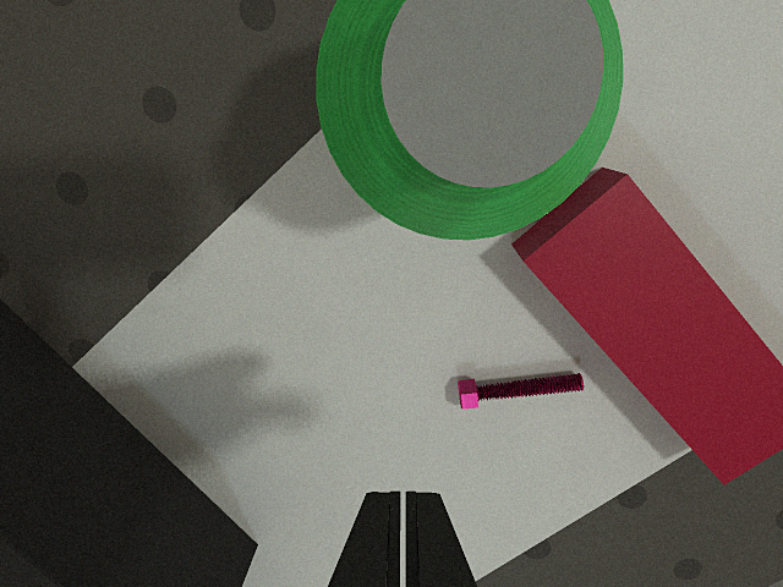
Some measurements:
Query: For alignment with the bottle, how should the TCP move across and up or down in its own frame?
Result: Right: 0.8 centimetres, up: 7.4 centimetres
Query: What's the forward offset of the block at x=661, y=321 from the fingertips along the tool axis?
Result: Around 10.0 centimetres
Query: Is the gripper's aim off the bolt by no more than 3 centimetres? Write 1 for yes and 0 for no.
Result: 0
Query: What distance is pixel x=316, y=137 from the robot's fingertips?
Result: Around 15.1 centimetres
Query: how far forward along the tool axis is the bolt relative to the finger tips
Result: Around 11.9 centimetres
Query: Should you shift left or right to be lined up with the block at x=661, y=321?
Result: Right
